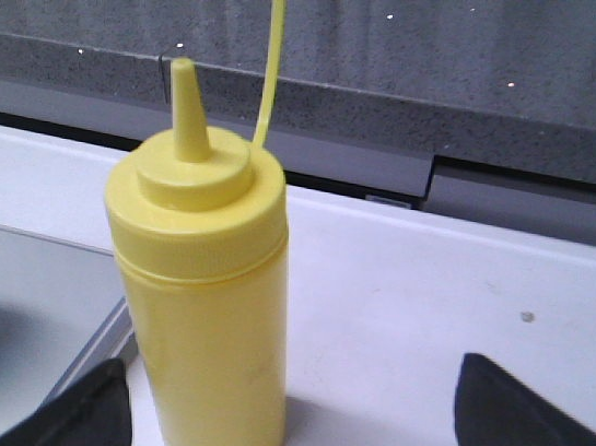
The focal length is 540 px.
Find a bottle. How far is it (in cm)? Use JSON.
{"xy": [197, 197], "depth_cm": 16.3}
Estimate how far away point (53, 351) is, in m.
0.283
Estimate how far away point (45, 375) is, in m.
0.272
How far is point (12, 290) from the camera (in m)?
0.314
